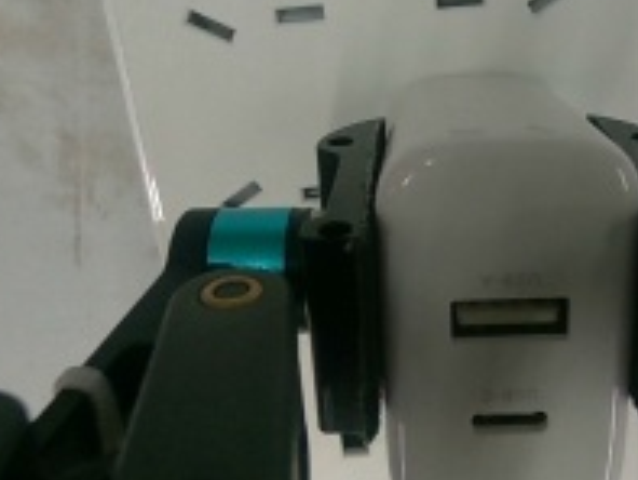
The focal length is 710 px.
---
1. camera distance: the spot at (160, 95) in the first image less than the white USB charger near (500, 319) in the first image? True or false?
false
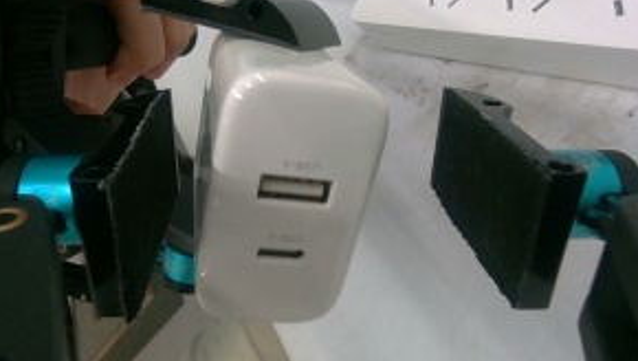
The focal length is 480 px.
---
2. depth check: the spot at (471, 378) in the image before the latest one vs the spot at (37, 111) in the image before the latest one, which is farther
the spot at (37, 111) in the image before the latest one
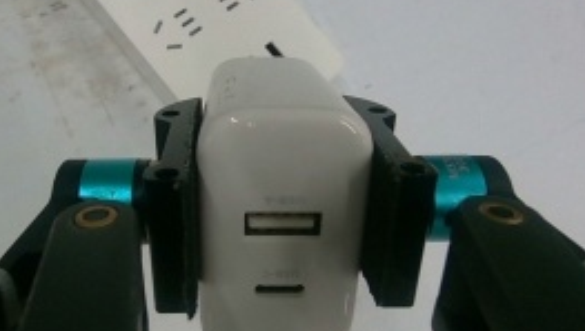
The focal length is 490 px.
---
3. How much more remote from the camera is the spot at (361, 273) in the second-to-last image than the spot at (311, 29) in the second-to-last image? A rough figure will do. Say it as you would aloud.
fifteen centimetres
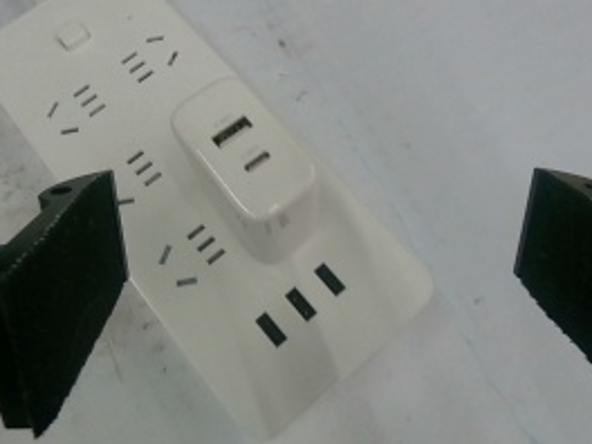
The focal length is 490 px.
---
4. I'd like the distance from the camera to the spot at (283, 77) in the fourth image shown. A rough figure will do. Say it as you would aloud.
twenty-four centimetres
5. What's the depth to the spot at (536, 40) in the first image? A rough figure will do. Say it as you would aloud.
eleven centimetres
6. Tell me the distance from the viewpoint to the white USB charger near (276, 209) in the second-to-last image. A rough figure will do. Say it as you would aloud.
nine centimetres
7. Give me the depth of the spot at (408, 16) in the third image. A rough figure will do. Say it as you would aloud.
thirty-two centimetres
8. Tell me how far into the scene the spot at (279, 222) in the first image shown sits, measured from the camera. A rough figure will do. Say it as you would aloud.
seven centimetres
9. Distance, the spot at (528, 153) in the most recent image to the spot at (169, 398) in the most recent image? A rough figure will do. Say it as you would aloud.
nineteen centimetres
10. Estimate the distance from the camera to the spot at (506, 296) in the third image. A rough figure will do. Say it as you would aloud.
six centimetres
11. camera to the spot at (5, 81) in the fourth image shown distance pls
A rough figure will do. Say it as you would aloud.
twenty-one centimetres
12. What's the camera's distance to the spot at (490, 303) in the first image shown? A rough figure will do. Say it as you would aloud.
seven centimetres
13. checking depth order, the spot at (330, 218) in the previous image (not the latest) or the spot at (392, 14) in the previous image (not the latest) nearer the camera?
the spot at (330, 218) in the previous image (not the latest)
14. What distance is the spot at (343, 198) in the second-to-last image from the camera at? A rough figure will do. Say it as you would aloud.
nine centimetres
